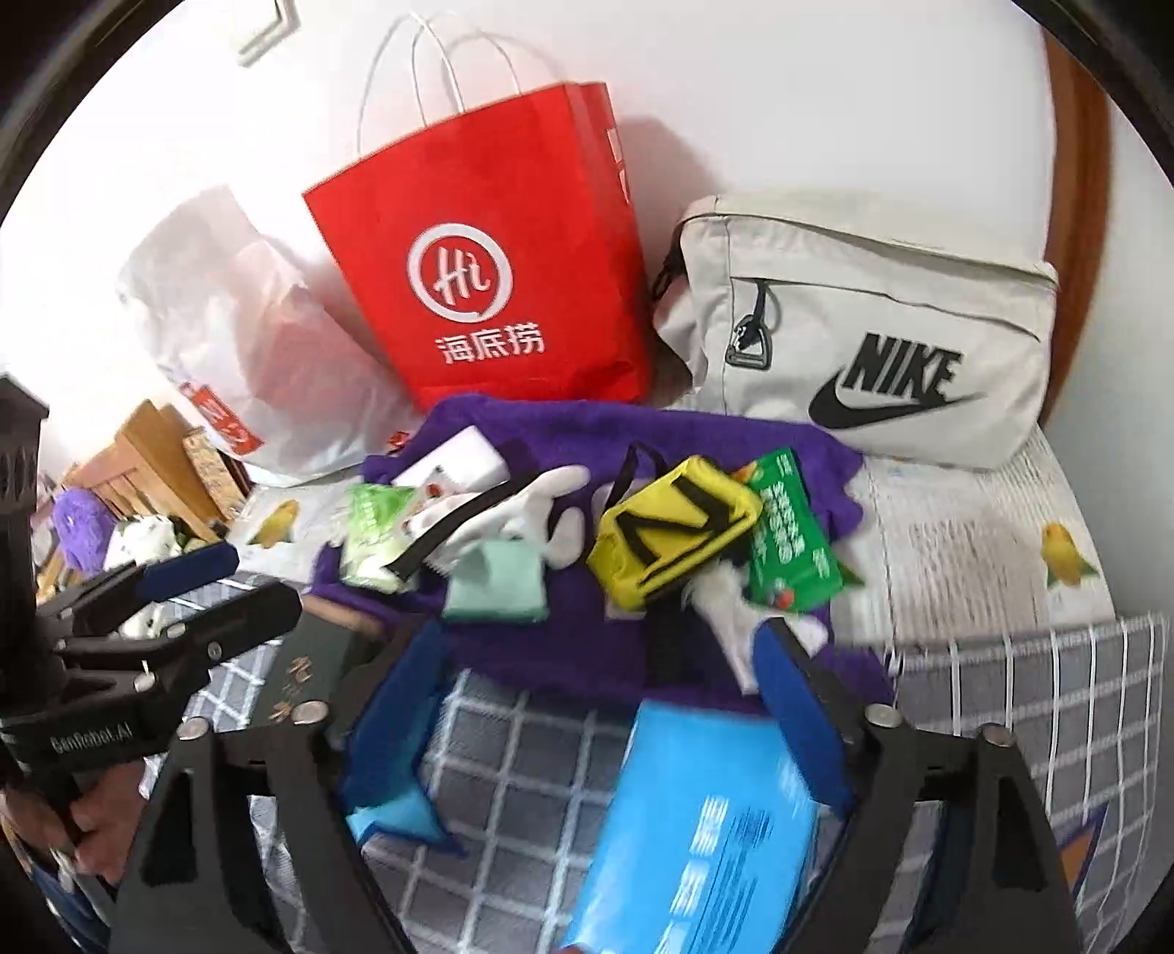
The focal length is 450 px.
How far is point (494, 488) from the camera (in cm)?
32.2
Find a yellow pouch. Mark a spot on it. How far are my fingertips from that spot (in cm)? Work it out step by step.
Where the fingertips would meet: at (600, 624), depth ≈ 12.9 cm
Yellow pouch: at (674, 525), depth ≈ 27.2 cm
Forward = object depth - fingertip depth = 27.2 - 12.9 = 14.3 cm
Right of the fingertips ≈ 4.6 cm
Down from the fingertips ≈ -2.1 cm
Total distance = sqrt(forward^2 + right^2 + down^2) = sqrt(14.3^2 + 4.6^2 + (-2.1)^2) = 15.2 cm
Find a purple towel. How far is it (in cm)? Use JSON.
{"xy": [580, 654], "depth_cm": 25.5}
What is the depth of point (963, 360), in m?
0.229
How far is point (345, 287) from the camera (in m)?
0.420
